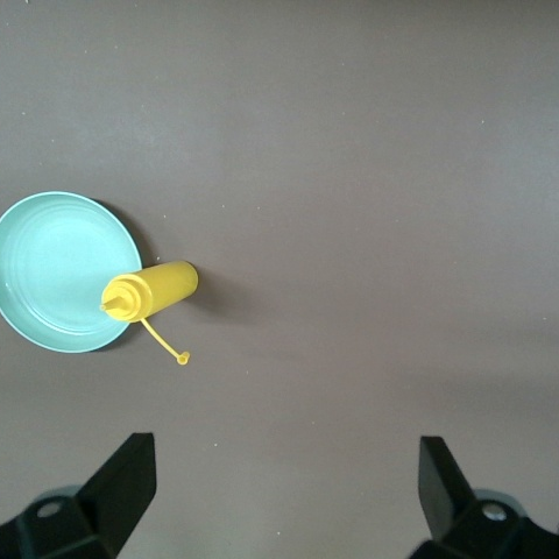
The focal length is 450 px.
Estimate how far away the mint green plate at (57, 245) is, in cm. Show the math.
Real size ~ 19.8 cm
Edges: (43, 346), (77, 194)
Size in the image = sqrt((77 - 43)**2 + (346 - 194)**2) = 156 px
Depth = focal length * real size / size in the image = 450 * 19.8 / 156 = 57.1 cm
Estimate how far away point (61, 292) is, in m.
0.57
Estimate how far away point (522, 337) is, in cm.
54.2
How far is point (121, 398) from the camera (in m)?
0.59
